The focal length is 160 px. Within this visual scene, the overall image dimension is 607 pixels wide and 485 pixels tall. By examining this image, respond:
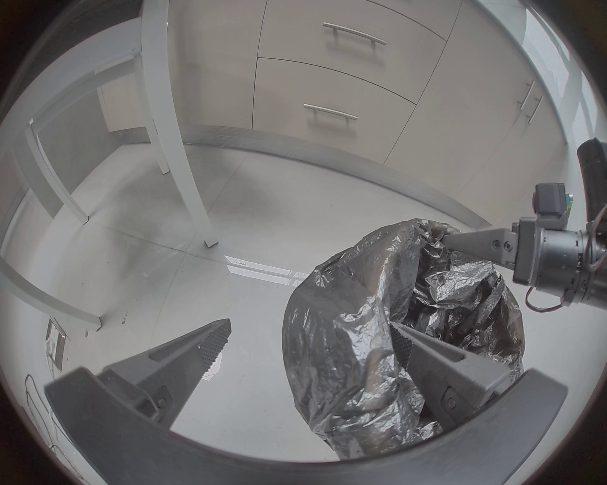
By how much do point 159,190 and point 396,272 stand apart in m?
0.611

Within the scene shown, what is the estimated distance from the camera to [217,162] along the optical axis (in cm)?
50.6

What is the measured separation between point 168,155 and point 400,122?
566 mm

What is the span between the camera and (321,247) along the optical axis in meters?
0.400

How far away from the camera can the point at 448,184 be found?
1.626 feet

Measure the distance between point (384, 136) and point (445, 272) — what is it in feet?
1.578

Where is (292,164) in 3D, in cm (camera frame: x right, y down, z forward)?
(-4.0, -29.4, 57.8)

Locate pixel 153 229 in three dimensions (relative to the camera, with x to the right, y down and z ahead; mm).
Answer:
(-379, -35, 321)

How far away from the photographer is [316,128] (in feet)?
1.449

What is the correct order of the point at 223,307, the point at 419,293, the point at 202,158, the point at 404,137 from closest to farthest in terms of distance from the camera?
the point at 419,293
the point at 223,307
the point at 404,137
the point at 202,158

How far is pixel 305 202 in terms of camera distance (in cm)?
47.5

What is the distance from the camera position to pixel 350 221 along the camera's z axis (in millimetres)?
473

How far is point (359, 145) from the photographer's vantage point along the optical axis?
0.466 m

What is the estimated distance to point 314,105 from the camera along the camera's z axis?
0.370 m

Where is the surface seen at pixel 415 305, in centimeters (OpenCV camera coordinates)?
(10.7, 6.0, 13.1)

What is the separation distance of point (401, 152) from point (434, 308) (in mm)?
530

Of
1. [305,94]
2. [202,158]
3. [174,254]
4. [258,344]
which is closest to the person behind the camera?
[258,344]

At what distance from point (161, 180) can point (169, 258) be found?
0.320 m

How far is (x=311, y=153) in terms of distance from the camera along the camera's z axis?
0.562 m

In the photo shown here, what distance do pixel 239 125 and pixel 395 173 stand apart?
0.599 m

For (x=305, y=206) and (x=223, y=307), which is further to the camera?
(x=305, y=206)

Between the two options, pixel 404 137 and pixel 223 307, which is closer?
pixel 223 307

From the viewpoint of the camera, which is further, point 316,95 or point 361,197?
point 361,197
